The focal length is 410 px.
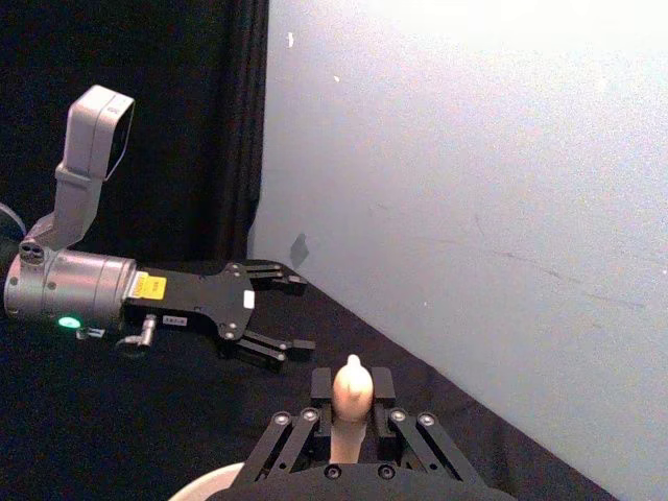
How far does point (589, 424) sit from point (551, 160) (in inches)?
10.37

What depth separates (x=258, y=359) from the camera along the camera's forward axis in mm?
315

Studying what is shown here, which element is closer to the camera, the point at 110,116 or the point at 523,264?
the point at 110,116

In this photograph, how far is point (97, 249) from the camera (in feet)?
2.92

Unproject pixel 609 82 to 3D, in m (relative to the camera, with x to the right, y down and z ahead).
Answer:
(0.253, -0.153, 0.371)

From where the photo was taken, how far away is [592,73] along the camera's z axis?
0.38m

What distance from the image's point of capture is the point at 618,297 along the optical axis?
372mm

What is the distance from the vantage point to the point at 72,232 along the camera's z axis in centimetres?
27.0

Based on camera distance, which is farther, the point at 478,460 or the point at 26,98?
the point at 26,98

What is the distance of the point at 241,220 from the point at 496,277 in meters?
0.65

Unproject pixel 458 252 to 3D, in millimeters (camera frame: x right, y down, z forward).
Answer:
(159, 2, 515)

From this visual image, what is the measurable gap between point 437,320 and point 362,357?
11.1cm

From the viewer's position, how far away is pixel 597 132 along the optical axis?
381mm

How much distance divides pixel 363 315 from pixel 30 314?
0.47 meters

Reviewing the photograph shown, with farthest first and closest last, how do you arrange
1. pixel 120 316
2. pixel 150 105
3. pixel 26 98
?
1. pixel 150 105
2. pixel 26 98
3. pixel 120 316

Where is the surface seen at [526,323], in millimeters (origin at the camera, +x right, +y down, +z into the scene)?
(212, 79, 445)

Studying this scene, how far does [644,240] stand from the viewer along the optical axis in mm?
354

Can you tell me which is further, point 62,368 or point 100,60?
point 100,60

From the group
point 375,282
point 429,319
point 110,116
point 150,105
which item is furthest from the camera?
point 150,105

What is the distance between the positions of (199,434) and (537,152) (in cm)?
43.3

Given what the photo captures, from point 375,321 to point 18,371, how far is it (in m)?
0.45

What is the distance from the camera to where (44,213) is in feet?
2.71

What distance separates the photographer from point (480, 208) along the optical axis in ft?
1.59
